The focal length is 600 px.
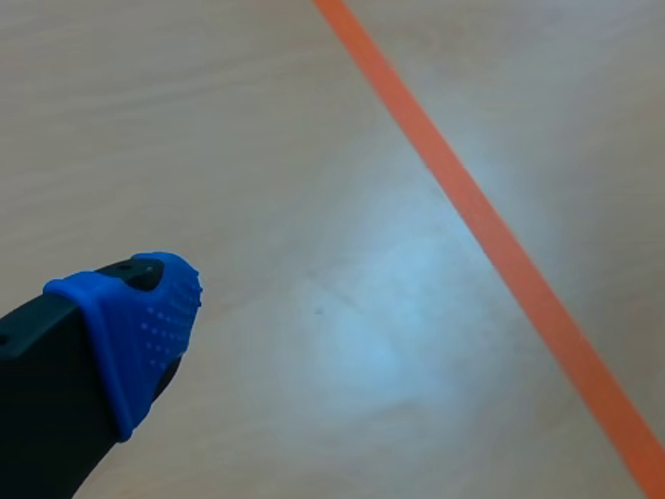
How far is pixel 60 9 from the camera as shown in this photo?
0.410 m

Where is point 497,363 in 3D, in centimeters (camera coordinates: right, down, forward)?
(7.6, 5.2, 26.9)

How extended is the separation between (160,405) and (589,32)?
37.0 cm

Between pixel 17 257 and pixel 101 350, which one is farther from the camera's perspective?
pixel 17 257

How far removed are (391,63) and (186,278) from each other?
12.28 inches

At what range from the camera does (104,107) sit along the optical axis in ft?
1.181

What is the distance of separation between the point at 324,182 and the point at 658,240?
18.4 cm

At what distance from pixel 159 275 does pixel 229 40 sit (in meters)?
0.328

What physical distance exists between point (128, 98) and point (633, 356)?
31.1cm

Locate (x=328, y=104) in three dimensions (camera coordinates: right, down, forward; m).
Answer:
(-0.002, -0.087, 0.364)

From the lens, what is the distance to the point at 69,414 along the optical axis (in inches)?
3.38

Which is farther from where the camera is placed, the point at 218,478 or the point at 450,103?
the point at 450,103

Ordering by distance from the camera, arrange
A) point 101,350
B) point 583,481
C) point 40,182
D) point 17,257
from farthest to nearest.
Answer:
point 40,182, point 17,257, point 583,481, point 101,350

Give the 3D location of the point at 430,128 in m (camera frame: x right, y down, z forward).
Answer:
(0.059, -0.072, 0.353)

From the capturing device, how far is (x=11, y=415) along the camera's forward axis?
0.076m

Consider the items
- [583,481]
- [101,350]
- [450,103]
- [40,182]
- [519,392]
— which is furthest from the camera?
[450,103]

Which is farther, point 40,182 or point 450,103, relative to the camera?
point 450,103

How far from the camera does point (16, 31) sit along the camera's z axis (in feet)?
1.303

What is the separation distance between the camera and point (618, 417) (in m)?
0.254

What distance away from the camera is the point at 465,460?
9.65 inches

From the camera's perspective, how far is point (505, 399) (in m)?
0.260

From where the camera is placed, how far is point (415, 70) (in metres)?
0.383

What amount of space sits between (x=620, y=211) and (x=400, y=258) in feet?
0.424
